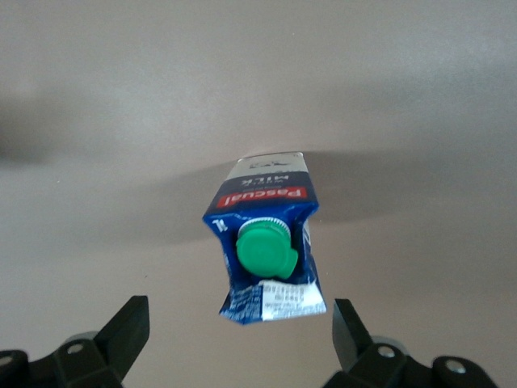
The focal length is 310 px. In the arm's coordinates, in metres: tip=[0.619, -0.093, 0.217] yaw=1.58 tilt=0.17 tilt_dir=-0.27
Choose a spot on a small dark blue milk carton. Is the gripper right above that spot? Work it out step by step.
Small dark blue milk carton: pixel (262, 205)
Where the gripper would land: (246, 289)
Gap right in the image ≈ 0.010 m
Gap up in the image ≈ 0.050 m
Image right, in the arm's axes = (cos(yaw), sin(yaw)) = (cos(1.58), sin(1.58)) = (-0.009, 1.000)
Image up, in the arm's axes = (-sin(yaw), cos(yaw)) = (-1.000, -0.009)
Move = gap right × image right + gap up × image up = 0.010 × (-0.009, 1.000) + 0.050 × (-1.000, -0.009) = (-0.050, 0.010) m
Target = tip + move = (0.619, -0.093) + (-0.050, 0.010) = (0.569, -0.083) m
Distance to move = √((-0.050)² + 0.010²) = 0.051 m
Lined up (within 0.02 m)? 0.051 ≥ 0.02, so no
